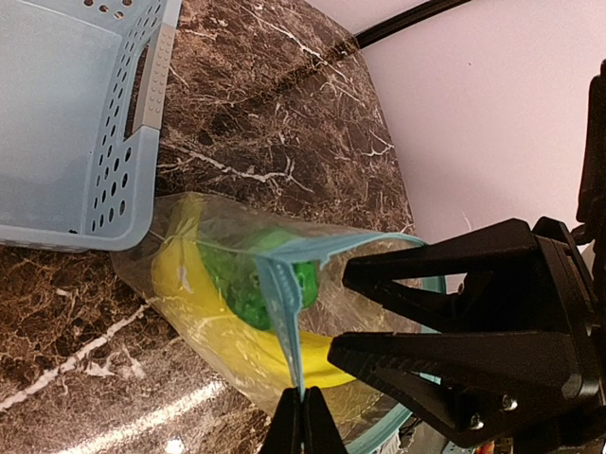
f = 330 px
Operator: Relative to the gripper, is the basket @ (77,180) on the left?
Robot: Yes.
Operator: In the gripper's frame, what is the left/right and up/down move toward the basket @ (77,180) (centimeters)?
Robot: 15.0 centimeters left, 4.2 centimeters up.
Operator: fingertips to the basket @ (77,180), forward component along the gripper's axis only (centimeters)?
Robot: 11.8 centimeters.
